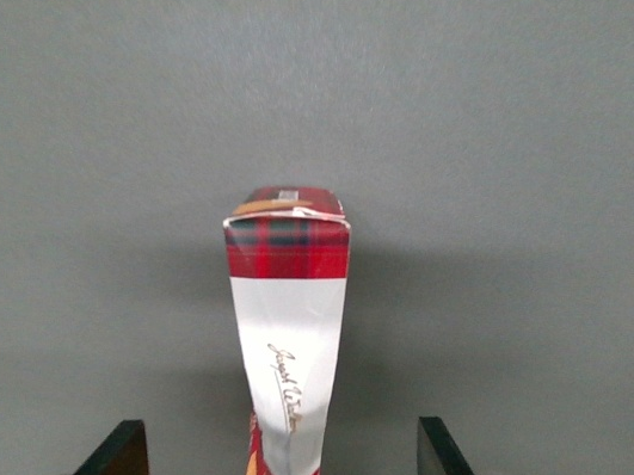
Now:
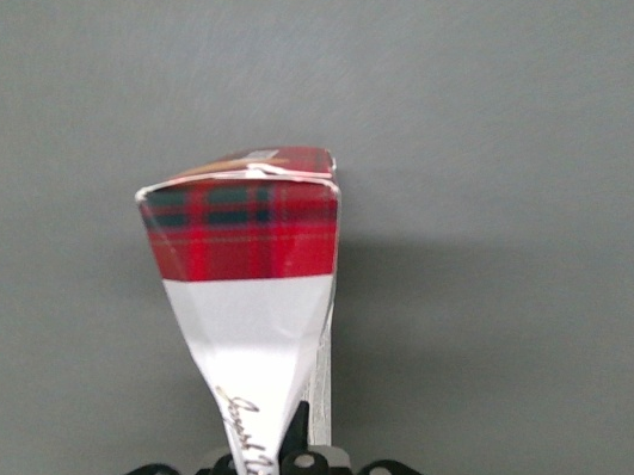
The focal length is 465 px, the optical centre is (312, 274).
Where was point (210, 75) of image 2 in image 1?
[261, 70]
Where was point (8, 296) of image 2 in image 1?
[64, 268]
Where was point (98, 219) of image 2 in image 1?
[151, 199]
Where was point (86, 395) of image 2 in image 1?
[130, 363]
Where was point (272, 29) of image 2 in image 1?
[320, 30]
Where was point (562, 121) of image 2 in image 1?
[582, 122]
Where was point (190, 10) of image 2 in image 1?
[245, 10]
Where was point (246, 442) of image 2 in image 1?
moved
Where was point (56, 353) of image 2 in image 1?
[104, 323]
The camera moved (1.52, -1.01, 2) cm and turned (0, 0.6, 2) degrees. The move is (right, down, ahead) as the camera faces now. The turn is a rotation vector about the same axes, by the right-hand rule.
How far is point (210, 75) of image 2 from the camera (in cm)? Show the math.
In image 1: (261, 70)
Lens distortion: small
With the camera's turn undone = (261, 70) rotated by (0, -0.6, -2) degrees = (249, 72)
Parallax in x = 249 - 210 = 39 px
Pixels from centre = 249 - 312 = -63 px
Depth = (focal length * move right - pixels from centre * move ahead) / parallax = (465 * 1.52 - (-63) * 2) / 39 = (706.8 - (-126)) / 39 = 832.8 / 39 = 21.4 cm
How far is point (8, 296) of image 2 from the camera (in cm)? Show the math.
In image 1: (64, 268)
Lens distortion: small
With the camera's turn undone = (64, 268) rotated by (0, -0.6, -2) degrees = (58, 277)
Parallax in x = 58 - 8 = 50 px
Pixels from centre = 58 - 312 = -254 px
Depth = (focal length * move right - pixels from centre * move ahead) / parallax = (465 * 1.52 - (-254) * 2) / 50 = (706.8 - (-508)) / 50 = 1214.8 / 50 = 24.3 cm
